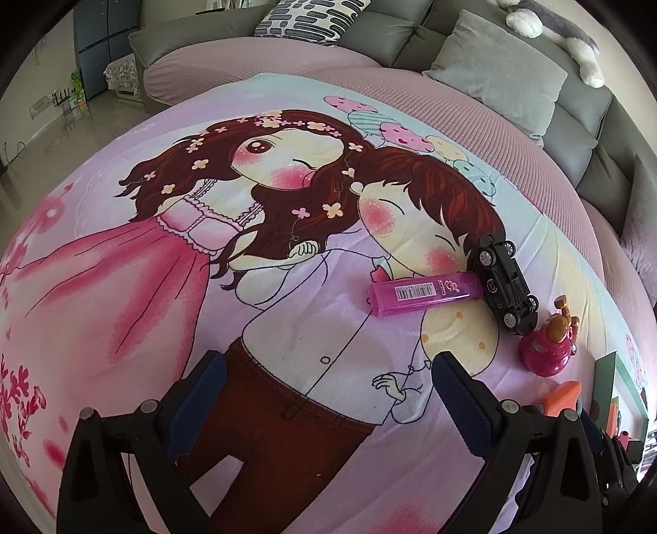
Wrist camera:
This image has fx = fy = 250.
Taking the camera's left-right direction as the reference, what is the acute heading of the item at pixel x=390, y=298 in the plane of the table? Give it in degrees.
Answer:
10
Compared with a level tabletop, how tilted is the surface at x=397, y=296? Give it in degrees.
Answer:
7
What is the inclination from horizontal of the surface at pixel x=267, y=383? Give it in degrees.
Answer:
0
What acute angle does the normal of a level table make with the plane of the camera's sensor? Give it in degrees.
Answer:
58
